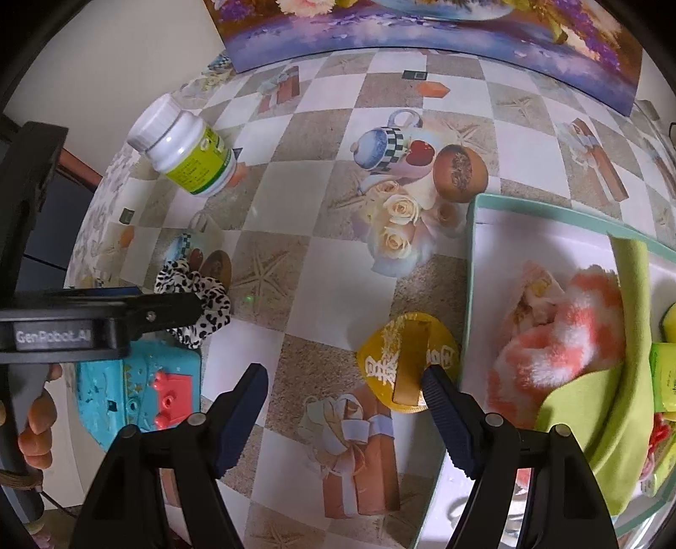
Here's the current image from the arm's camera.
<question>Along the viewing direction, how far away is pixel (276, 220) in centimetres?</question>
<answer>18.7 centimeters</answer>
<question>Can you tell how far the table at (320, 269) is from the camera in centimetres?</question>
<answer>16.5 centimeters</answer>
<question>What is the depth value of the tray at (471, 253) in centimetres?</question>
<answer>11.2 centimeters</answer>
<question>Let me know the depth of the pink-and-white fluffy cloth at (558, 338). In centimetres, please.</question>
<answer>6.9 centimeters</answer>
<question>I'd like the distance from the camera to the gold disc at (405, 359). In centimetres, please.</question>
<answer>11.9 centimeters</answer>
<question>What's the as-the-crow-flies distance from the gold disc at (405, 359) to the table at (320, 269) in centimetres?</question>
<answer>7.7 centimeters</answer>
<question>Which is further into the scene, pixel (186, 241) or pixel (540, 141)?</question>
<answer>Pixel (186, 241)</answer>
